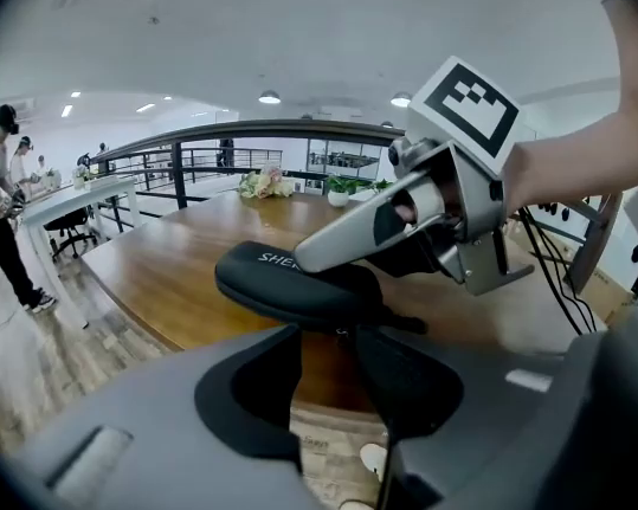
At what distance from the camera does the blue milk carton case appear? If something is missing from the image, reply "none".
none

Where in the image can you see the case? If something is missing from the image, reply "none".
304,286

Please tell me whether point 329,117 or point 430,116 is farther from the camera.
point 329,117

